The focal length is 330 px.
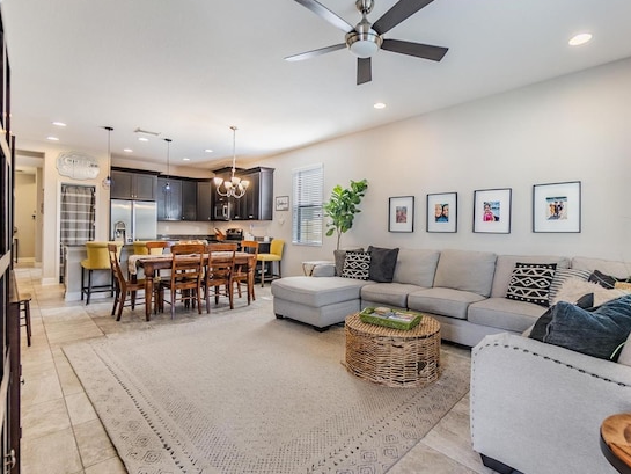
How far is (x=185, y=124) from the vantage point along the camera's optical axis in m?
5.29

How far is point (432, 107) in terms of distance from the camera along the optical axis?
14.1 feet

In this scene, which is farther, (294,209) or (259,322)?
(294,209)

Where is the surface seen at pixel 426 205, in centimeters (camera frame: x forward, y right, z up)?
(451, 155, 43)

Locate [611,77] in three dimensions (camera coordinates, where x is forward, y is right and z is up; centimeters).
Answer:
(302, 285, 154)

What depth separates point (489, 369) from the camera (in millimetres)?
1553

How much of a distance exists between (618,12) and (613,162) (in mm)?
1319

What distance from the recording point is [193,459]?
1735 mm

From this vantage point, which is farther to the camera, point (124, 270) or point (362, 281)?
point (124, 270)

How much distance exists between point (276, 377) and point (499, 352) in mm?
1709

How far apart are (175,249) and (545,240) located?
169 inches

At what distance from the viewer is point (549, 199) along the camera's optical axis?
3.39 meters

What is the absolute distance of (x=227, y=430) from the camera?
197 centimetres

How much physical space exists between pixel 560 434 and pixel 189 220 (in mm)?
8798

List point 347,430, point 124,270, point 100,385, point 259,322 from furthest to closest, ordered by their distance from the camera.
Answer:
point 124,270
point 259,322
point 100,385
point 347,430

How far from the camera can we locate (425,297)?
3397mm

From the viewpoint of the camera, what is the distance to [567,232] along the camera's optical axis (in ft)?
10.7

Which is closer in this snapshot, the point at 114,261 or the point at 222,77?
the point at 222,77

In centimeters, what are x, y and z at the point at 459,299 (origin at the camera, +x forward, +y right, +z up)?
(320, 143, -62)

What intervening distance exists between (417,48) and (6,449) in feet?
9.65

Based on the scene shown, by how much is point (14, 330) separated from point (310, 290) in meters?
2.70

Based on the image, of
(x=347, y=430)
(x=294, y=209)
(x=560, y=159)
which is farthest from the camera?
(x=294, y=209)

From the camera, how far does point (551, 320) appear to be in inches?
61.3
